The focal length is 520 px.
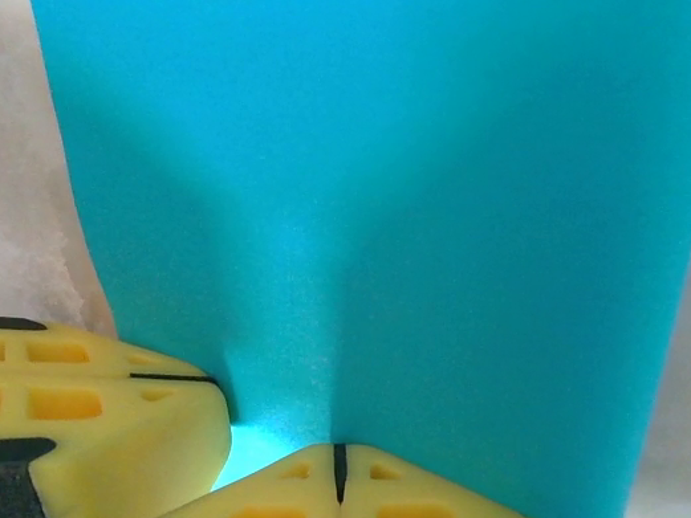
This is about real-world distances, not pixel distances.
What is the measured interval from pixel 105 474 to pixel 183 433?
18 millimetres

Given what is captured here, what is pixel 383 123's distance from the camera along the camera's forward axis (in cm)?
6.7

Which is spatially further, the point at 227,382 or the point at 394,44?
the point at 227,382

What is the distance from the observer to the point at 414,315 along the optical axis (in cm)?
7.5

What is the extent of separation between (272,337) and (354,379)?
0.054ft

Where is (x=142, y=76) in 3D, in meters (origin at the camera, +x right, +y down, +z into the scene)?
(-0.031, -0.028, 0.080)

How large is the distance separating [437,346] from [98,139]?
66mm

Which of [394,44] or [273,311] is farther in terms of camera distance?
[273,311]

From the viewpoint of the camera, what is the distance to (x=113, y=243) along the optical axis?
9.8 centimetres

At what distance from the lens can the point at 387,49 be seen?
6.4 centimetres

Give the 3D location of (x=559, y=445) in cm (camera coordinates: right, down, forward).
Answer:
(2.9, 2.6, 7.1)

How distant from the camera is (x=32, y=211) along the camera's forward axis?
0.340 ft

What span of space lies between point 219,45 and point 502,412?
6.5 centimetres

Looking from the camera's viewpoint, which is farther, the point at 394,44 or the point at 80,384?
the point at 80,384

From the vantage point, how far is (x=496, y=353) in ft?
0.233

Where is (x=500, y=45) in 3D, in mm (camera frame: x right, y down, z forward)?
(17, -23, 58)

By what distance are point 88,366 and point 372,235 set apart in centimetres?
5.9

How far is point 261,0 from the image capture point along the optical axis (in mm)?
68

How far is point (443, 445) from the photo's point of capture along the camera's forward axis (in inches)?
3.16

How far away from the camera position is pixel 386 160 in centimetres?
6.9

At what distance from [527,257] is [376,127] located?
0.025 meters
